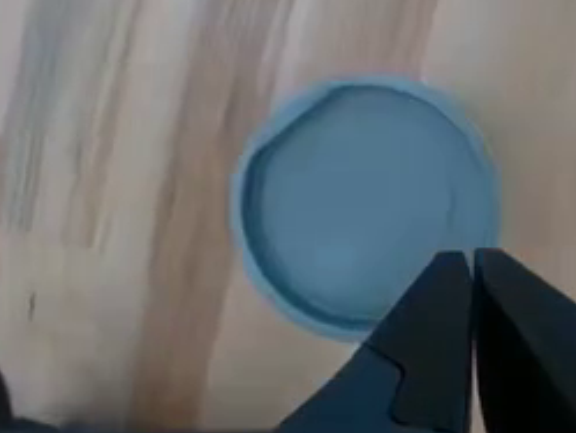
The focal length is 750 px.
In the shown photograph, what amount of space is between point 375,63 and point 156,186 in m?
0.090

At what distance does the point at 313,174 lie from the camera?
19.7 cm

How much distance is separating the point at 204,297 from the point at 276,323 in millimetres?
27

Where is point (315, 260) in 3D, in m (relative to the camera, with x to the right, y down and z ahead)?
(0.008, 0.011, 0.203)

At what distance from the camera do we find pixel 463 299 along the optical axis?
86 mm

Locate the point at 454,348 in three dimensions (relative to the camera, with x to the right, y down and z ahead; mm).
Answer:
(17, 13, 74)

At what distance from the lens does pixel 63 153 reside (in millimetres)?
284

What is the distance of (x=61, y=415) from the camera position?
0.980 feet

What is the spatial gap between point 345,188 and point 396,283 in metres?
0.029

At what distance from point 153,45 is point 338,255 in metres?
0.114

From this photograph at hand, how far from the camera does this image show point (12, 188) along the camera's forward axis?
292 millimetres

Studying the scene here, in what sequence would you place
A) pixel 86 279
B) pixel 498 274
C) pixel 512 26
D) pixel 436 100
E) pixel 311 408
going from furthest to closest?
pixel 86 279 > pixel 512 26 > pixel 436 100 > pixel 498 274 > pixel 311 408

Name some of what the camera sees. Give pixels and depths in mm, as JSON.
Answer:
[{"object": "grey-topped can", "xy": [359, 200], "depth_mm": 197}]

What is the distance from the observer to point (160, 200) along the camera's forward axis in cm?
27.6

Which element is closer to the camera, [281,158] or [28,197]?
[281,158]

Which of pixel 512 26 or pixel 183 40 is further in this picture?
pixel 183 40

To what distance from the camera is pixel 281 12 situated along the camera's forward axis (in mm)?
253

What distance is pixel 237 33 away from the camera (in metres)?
0.259
